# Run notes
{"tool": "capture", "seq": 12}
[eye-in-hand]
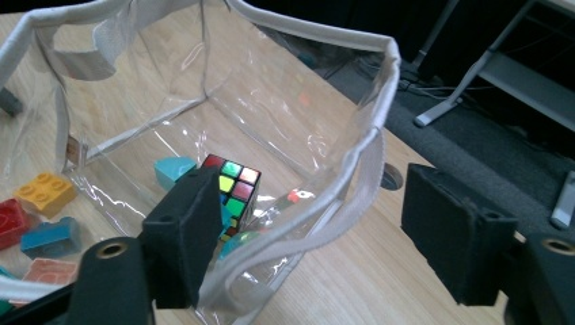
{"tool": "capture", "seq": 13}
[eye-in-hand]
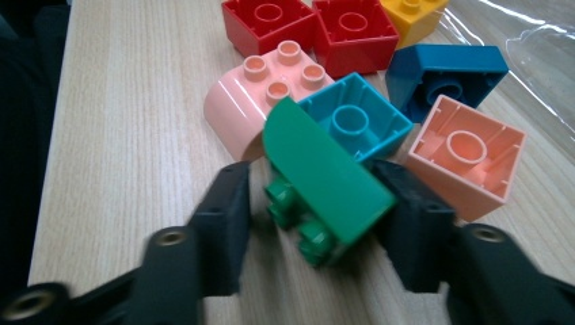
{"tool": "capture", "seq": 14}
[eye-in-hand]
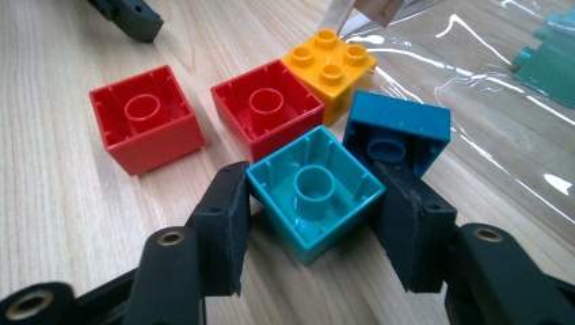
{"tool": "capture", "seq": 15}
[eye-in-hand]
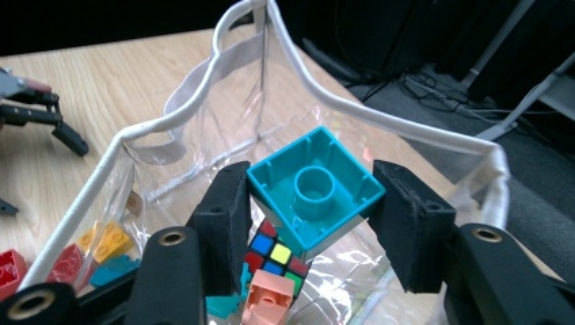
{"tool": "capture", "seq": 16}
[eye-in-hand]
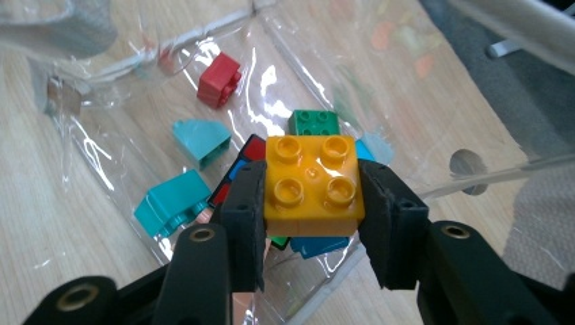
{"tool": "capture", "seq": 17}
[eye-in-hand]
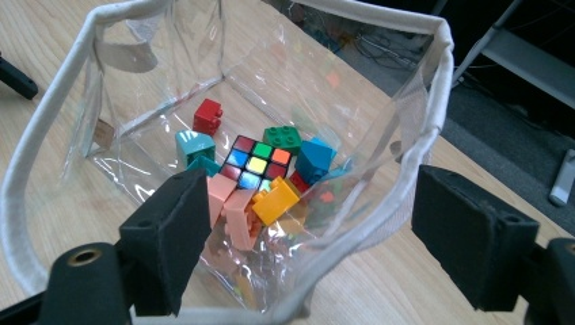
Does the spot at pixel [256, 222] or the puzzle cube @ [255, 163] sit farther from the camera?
The puzzle cube @ [255, 163]
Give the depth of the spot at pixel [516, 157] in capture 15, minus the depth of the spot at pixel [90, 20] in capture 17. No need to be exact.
138 cm
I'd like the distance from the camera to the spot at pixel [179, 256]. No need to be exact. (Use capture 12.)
7 cm
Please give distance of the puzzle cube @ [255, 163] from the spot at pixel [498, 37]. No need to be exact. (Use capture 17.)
179 cm
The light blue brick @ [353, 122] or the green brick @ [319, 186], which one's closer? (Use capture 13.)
The green brick
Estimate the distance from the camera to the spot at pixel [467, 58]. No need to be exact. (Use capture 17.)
161 cm
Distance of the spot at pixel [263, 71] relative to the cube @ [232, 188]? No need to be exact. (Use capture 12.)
30 cm
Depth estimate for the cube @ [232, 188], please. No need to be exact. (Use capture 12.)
27 cm
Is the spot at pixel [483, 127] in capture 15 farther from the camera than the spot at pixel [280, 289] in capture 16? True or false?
True
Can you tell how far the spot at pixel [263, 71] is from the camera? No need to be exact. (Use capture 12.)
50 cm
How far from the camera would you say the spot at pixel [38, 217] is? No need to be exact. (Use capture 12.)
26 cm
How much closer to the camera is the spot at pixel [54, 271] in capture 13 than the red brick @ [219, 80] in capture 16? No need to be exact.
13 cm
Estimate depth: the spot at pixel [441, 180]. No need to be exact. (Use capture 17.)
8 cm
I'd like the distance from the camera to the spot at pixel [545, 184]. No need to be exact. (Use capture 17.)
142 cm
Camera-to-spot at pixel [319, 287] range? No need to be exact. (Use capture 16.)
23 cm
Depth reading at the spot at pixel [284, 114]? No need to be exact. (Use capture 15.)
44 cm
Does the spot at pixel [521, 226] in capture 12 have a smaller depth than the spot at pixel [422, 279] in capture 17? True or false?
False
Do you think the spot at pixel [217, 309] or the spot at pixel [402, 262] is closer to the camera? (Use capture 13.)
The spot at pixel [402, 262]
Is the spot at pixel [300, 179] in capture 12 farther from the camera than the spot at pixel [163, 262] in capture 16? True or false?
True
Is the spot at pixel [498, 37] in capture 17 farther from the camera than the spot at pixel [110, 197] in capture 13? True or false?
True
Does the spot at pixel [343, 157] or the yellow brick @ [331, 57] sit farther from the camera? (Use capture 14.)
The yellow brick @ [331, 57]
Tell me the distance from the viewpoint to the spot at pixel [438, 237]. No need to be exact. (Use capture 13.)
7 cm
